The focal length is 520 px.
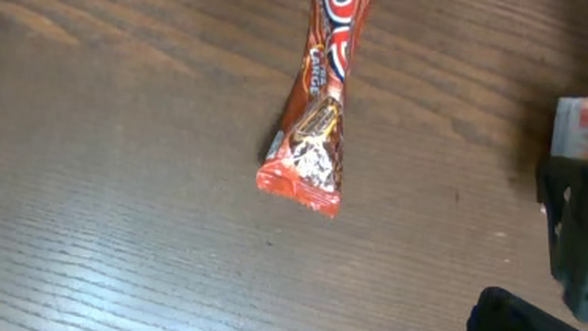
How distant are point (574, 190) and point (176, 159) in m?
0.213

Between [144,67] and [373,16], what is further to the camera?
[373,16]

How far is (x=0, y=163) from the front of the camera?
29.7cm

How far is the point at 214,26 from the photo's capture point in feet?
1.033

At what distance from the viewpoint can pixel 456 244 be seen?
35.4 centimetres

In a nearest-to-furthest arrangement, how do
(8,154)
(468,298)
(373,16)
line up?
(8,154), (373,16), (468,298)

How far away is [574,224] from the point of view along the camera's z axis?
0.861ft

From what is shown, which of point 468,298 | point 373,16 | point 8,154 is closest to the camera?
point 8,154

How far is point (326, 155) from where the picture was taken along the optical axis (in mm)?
307

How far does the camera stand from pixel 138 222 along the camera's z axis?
315 mm

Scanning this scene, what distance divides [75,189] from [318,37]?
0.583 feet

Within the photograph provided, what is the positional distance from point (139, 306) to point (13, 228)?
0.093 metres

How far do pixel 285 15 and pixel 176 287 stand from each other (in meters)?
0.185

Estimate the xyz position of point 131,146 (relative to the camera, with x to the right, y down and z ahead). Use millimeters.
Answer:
(-102, -12, 311)

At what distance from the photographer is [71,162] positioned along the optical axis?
0.305m

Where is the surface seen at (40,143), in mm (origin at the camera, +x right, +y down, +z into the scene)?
(-158, -13, 300)

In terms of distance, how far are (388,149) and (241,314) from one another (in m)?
0.141

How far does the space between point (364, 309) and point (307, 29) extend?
183mm

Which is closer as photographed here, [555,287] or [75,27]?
[75,27]

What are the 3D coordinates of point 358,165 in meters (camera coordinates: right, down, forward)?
(0.039, -0.001, 0.338)

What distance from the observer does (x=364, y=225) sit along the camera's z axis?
342 mm

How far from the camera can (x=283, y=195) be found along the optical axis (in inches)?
13.03

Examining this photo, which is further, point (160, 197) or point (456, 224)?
point (456, 224)
